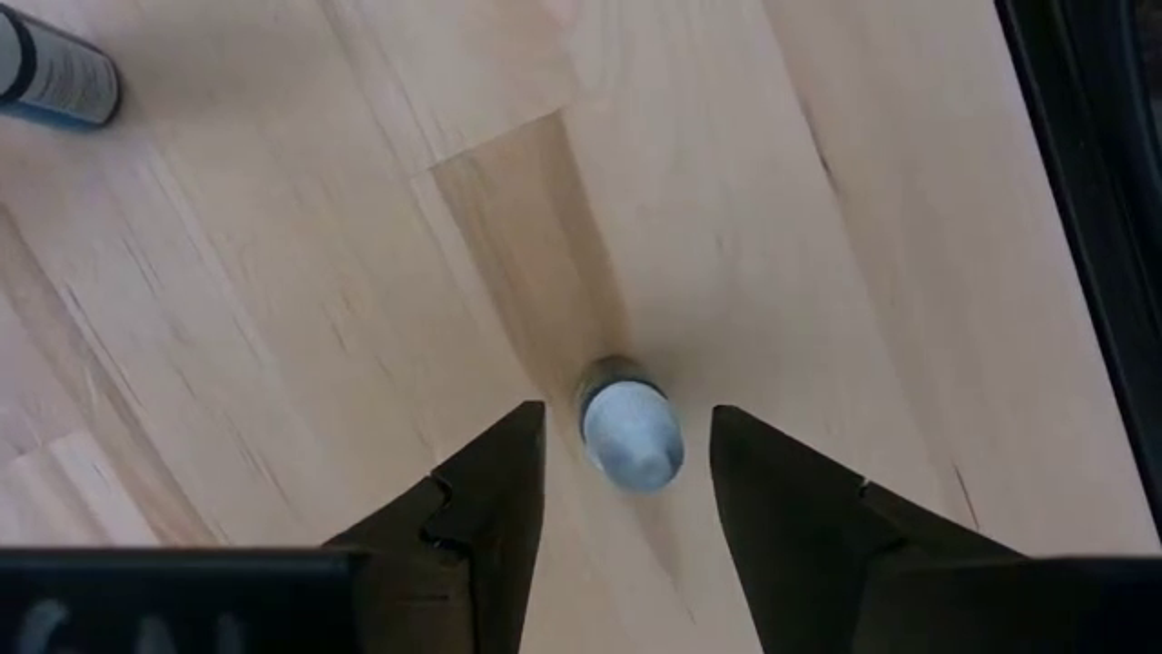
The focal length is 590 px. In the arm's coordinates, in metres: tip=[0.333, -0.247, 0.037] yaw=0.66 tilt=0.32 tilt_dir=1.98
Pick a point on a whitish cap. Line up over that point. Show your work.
Whitish cap: at (632, 427)
Where the gripper would land: (639, 434)
Offset right in the picture ~ -0.004 m
Offset up in the picture ~ 0.004 m
Picture right, in the arm's axes = (cos(yaw), sin(yaw)) = (cos(0.66), sin(0.66)) = (0.790, 0.613)
Picture up, in the arm's axes = (-sin(yaw), cos(yaw)) = (-0.613, 0.790)
Move = offset right * picture right + offset up * picture up = -0.004 * (0.790, 0.613) + 0.004 * (-0.613, 0.790) = (-0.006, 0.001) m
Goal = tip + move = (0.333, -0.247) + (-0.006, 0.001) = (0.327, -0.246) m
Distance to move = sqrt((-0.006)**2 + 0.001**2) = 0.006 m
Lined up already (within 0.02 m)? 0.006 < 0.02, so yes
